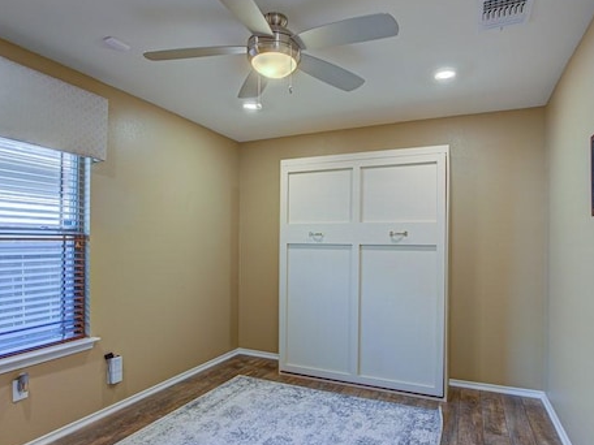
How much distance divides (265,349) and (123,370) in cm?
174

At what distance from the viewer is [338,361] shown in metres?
3.52

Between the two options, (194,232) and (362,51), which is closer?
(362,51)

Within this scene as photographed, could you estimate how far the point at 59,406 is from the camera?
2.44 metres

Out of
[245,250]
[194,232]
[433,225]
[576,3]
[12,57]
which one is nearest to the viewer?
[576,3]

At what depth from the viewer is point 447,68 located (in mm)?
2625

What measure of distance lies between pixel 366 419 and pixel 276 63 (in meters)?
2.43

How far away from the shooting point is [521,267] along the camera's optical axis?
3301 millimetres

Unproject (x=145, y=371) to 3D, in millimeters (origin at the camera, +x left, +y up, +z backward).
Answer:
(1257, -1237, -3117)

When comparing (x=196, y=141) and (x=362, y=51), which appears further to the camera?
(x=196, y=141)

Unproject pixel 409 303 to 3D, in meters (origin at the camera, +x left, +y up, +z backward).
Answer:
(-0.95, -0.70, -3.28)

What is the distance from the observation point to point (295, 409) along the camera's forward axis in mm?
2906

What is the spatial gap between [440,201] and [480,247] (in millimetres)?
634

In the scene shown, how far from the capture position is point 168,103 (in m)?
3.29

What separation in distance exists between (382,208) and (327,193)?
537mm

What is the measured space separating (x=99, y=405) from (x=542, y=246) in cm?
369

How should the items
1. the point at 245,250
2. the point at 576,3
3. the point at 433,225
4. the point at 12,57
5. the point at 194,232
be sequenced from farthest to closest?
1. the point at 245,250
2. the point at 194,232
3. the point at 433,225
4. the point at 12,57
5. the point at 576,3

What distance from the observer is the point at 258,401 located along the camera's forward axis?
3.04 metres

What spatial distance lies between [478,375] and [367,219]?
1695 millimetres

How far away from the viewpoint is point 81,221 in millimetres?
2712

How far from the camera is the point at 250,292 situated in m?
4.42

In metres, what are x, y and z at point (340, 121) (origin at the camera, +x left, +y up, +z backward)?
(-0.41, 0.96, -3.78)

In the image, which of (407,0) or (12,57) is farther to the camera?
(12,57)
